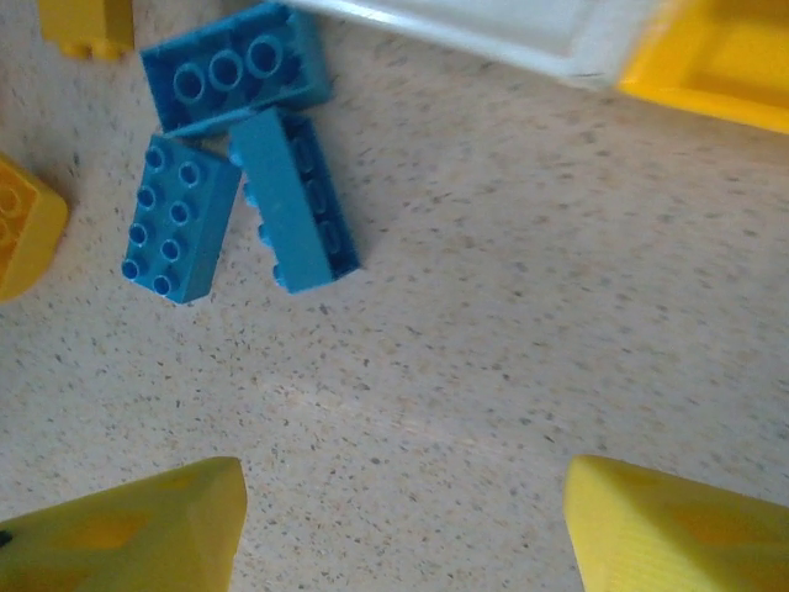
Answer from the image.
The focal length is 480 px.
Quick question: the blue brick at (x=255, y=61) or the yellow container at (x=710, y=56), which is closer to the gripper's fingertips? Format: JSON

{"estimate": "yellow container"}

Along the horizontal axis of the image, is the yellow container at (x=710, y=56) left or right of the light blue lego at (x=275, y=144)? Format: JSON

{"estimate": "right"}

